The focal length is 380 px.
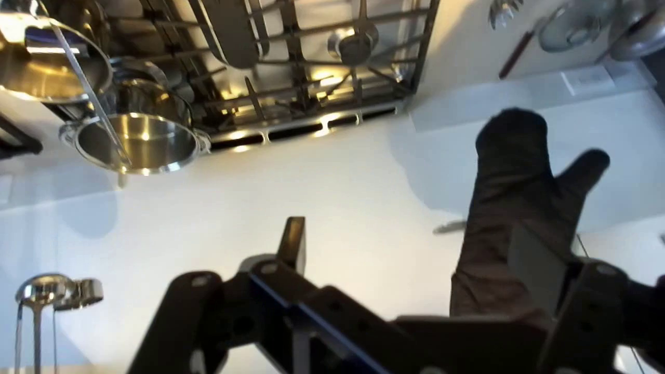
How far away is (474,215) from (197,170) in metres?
0.686

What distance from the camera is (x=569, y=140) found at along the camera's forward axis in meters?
0.947

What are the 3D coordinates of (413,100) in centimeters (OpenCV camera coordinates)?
(20.9, -23.1, 100.0)

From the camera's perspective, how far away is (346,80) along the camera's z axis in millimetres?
865

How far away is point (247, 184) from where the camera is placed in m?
0.945

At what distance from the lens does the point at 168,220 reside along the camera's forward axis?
0.923 metres

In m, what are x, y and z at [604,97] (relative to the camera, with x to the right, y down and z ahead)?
(0.695, -0.233, 0.980)

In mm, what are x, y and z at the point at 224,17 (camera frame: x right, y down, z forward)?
(-188, -296, 659)

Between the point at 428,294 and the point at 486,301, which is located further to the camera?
the point at 428,294

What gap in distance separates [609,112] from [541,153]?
2.016 ft

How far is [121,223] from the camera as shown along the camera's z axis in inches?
36.27

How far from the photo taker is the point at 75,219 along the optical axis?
925 millimetres

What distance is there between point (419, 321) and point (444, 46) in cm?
87.6

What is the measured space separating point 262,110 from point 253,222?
265 mm

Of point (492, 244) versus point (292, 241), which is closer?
point (292, 241)

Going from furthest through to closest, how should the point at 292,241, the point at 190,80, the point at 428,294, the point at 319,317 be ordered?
the point at 428,294
the point at 190,80
the point at 292,241
the point at 319,317

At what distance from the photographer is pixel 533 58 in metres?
0.960

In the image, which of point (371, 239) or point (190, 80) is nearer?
point (190, 80)

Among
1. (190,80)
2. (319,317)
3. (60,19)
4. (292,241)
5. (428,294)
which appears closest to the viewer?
(319,317)

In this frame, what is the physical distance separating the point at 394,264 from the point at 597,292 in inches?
31.43

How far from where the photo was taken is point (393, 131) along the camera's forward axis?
979mm

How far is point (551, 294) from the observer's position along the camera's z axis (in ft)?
0.429

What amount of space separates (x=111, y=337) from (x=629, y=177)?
1.251 m
